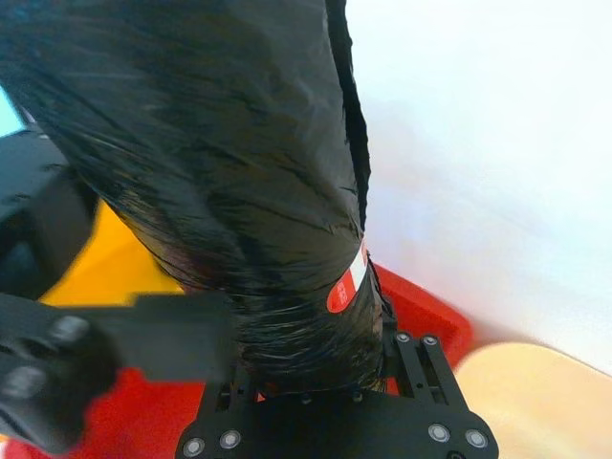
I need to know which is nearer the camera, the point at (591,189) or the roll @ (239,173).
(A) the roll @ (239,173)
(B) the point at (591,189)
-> (A)
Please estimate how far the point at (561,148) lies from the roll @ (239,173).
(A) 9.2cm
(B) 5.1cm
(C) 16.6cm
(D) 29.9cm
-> (C)
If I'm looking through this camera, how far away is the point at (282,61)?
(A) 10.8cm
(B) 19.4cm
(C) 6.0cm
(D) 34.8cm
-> (C)
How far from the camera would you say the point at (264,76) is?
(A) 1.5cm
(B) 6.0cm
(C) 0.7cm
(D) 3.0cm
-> (B)
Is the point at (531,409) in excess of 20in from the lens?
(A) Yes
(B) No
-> (B)
